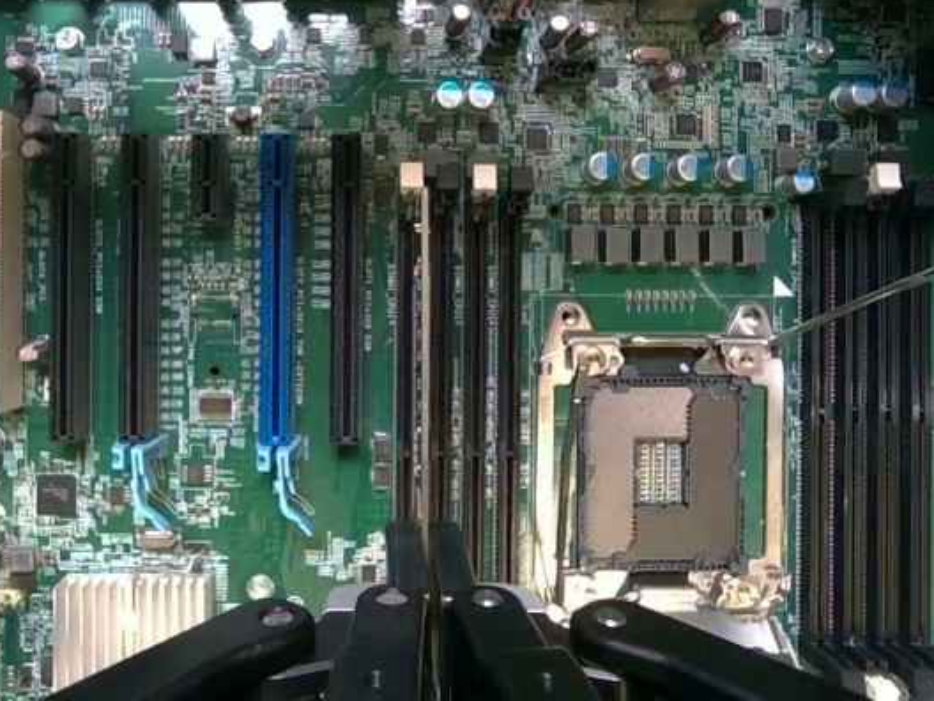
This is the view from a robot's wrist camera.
Is the bare CPU socket slimmer than 30 millimeters?
[a] Yes
[b] No
-> [b] No
What horizontal direction, left or right, takes the bare CPU socket to the ram in this picture?
[a] left
[b] right
-> [a] left
